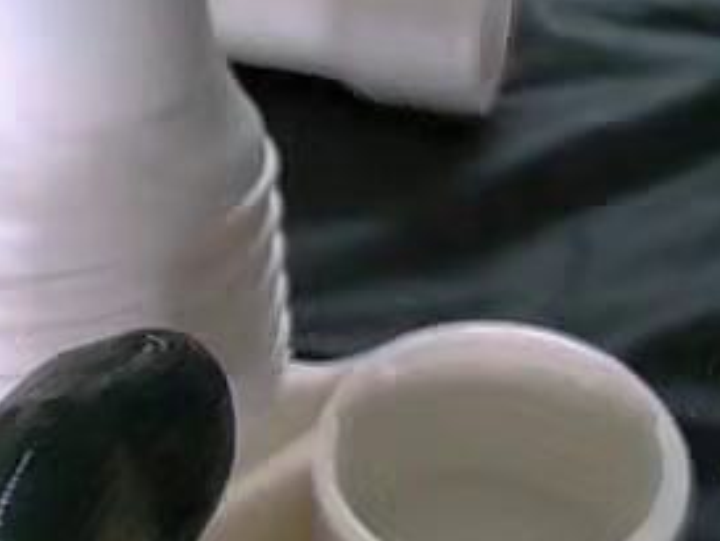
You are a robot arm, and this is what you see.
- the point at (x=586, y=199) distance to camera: 0.304 m.
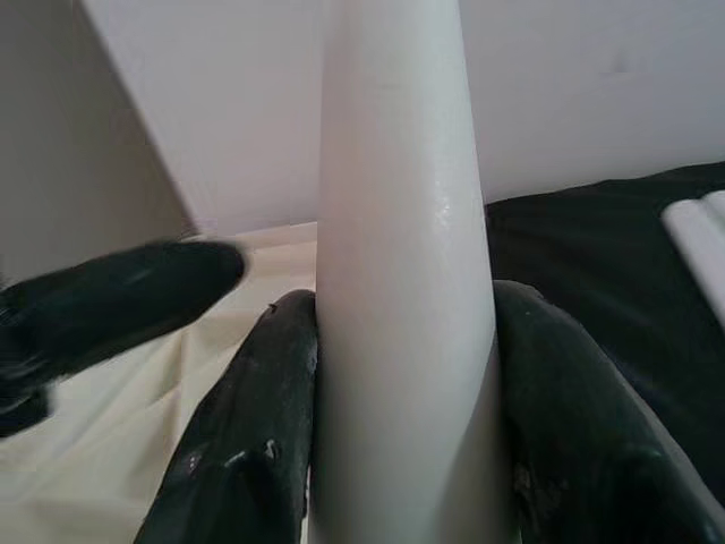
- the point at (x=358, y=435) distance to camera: 0.068 m.
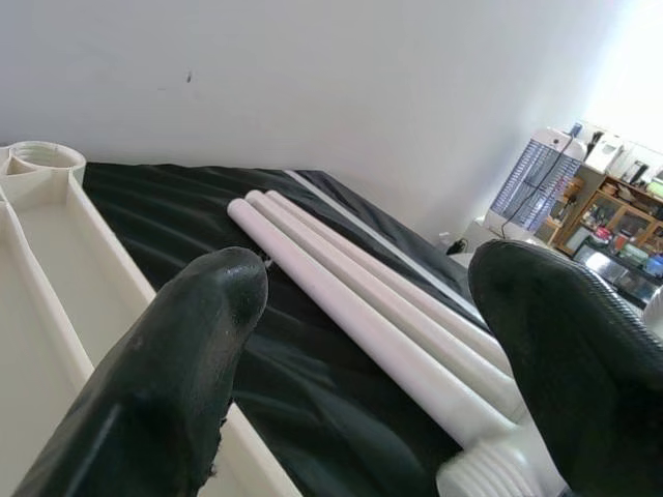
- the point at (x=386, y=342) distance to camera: 0.342 m.
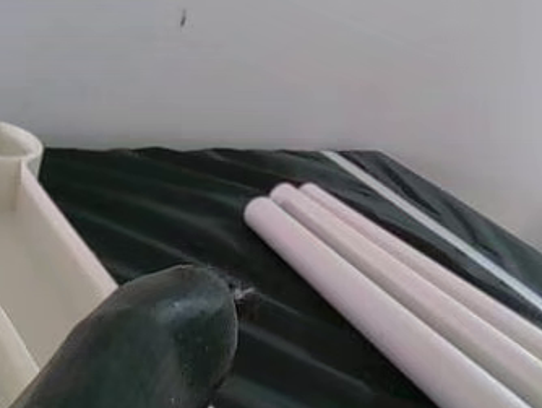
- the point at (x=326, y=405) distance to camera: 0.345 m.
